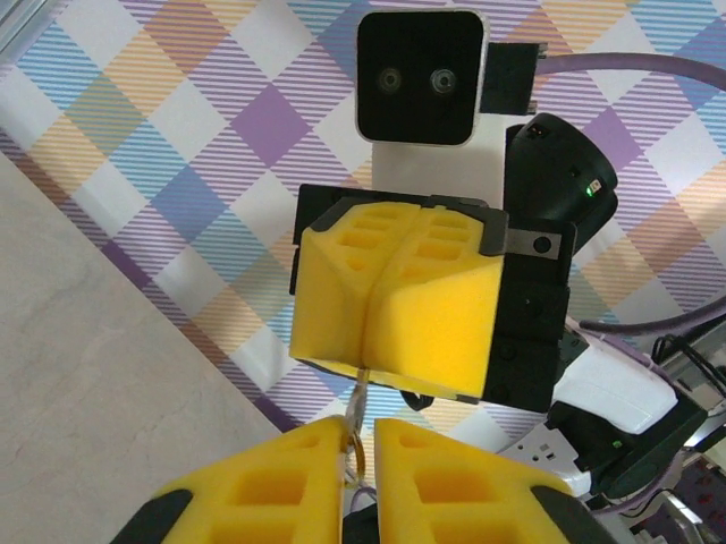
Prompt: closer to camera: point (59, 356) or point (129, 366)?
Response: point (59, 356)

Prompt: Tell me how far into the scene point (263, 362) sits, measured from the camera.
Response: 751 mm

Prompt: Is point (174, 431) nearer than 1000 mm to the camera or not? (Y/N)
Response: Y

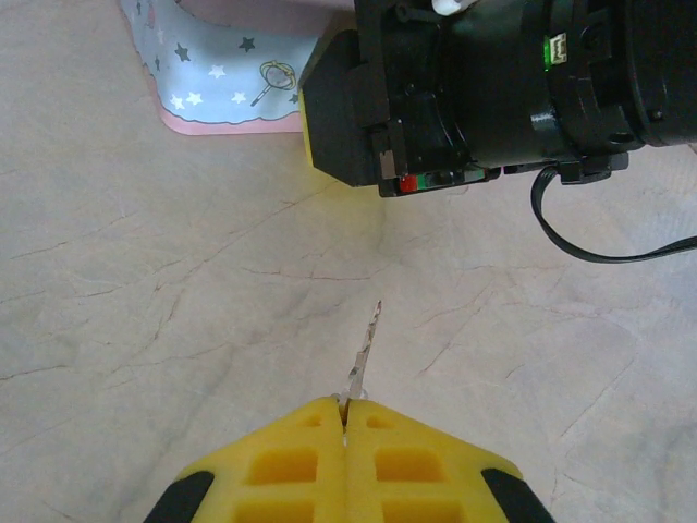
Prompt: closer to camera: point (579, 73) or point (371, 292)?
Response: point (579, 73)

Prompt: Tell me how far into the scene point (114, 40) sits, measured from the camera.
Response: 207 mm

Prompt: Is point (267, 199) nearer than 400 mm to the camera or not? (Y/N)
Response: Y

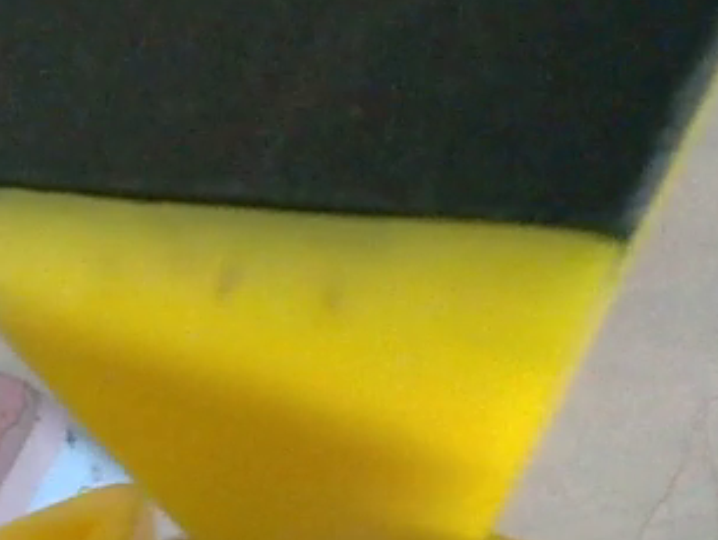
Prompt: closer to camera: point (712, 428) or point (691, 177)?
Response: point (712, 428)

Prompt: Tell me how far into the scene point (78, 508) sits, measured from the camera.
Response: 83 mm

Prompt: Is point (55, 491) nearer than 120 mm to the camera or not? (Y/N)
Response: N

